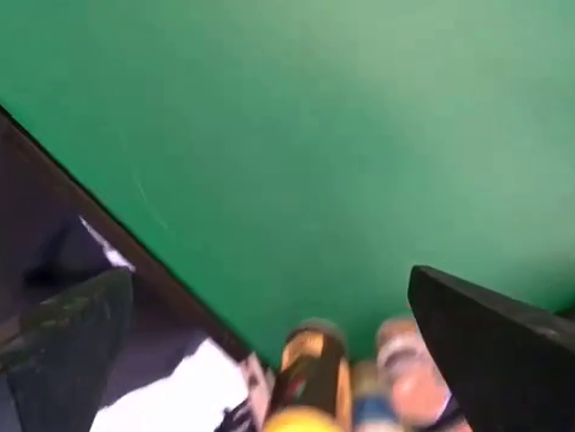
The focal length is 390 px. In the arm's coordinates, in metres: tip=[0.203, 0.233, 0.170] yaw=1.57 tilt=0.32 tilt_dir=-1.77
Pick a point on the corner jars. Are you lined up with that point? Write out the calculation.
Corner jars: at (305, 361)
Going straight down, the gripper lands at: (335, 172)
Gap right in the picture ≈ -0.005 m
Gap up in the picture ≈ -0.111 m
Picture right, in the arm's axes = (cos(yaw), sin(yaw)) = (cos(1.57), sin(1.57)) = (0.001, 1.000)
Picture up, in the arm's axes = (-sin(yaw), cos(yaw)) = (-1.000, 0.001)
Move = gap right * picture right + gap up * picture up = -0.005 * (0.001, 1.000) + (-0.111) * (-1.000, 0.001) = (0.111, -0.005) m
Target = tip + move = (0.203, 0.233) + (0.111, -0.005) = (0.314, 0.228) m
Distance to move = sqrt(0.111^2 + (-0.005)^2) = 0.111 m
Lined up (within 0.02 m)? 0.111 >= 0.02, so no
